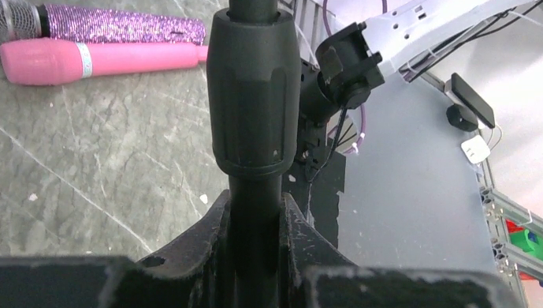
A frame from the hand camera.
The range from the camera to pixel x=143, y=165 is 36.6 cm.
In this image, the depth of pixel x=174, y=115 is roughly 41.2 cm.
The vector from pixel x=120, y=88 to pixel x=324, y=223 has a length of 30.3 cm.
When pixel x=413, y=131 and pixel x=324, y=223 are compared by camera distance, the farther is pixel x=413, y=131.
The z-distance from the camera to pixel x=120, y=88 is 39.1 cm.
The picture puts pixel x=476, y=87 at a depth of 101.9 cm.
The estimated depth of pixel x=9, y=214 from the camera is 28.6 cm.
